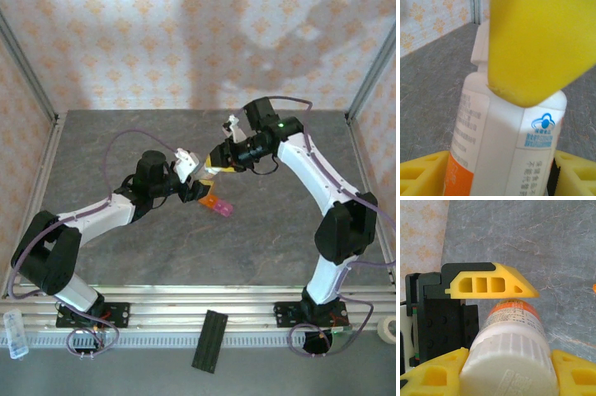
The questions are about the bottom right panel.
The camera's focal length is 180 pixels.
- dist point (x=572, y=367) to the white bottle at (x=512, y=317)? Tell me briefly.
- Measured in 3D, the distance from point (x=572, y=367) to the white bottle at (x=512, y=317) is 3.8 cm.
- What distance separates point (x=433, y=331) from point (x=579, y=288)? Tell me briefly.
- Going straight from point (x=433, y=331) to point (x=579, y=288) covers 22.9 cm.
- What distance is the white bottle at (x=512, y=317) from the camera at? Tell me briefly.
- The camera is separated from the white bottle at (x=512, y=317) by 9.4 cm.
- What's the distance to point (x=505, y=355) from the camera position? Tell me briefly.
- The distance between the lens and point (x=505, y=355) is 6.5 cm.
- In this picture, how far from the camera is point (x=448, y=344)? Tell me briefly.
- Point (x=448, y=344) appears at a camera distance of 16.6 cm.
